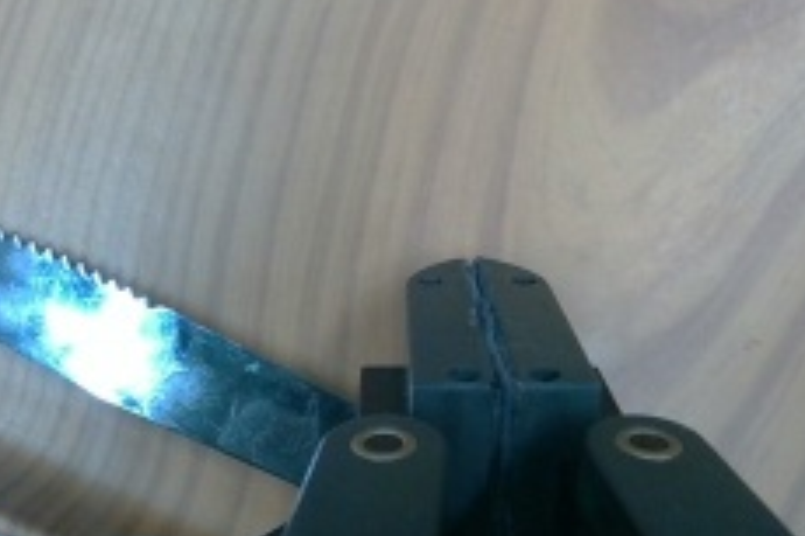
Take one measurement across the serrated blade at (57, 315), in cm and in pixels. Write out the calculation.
Actual size ≈ 1.5 cm
Edge pixels: (35, 361), (82, 267)
Apparent size = √((82 - 35)² + (361 - 267)²) = 105 px
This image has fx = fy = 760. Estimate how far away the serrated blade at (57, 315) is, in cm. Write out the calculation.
Depth = focal length · actual size / apparent size = 760 · 1.5 / 105 = 10.9 cm
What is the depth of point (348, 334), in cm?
10.9
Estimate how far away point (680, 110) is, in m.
0.11
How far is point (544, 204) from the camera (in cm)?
10.9
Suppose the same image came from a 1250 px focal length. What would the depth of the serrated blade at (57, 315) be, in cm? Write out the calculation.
Depth = focal length · actual size / apparent size = 1250 · 1.5 / 105 = 17.9 cm
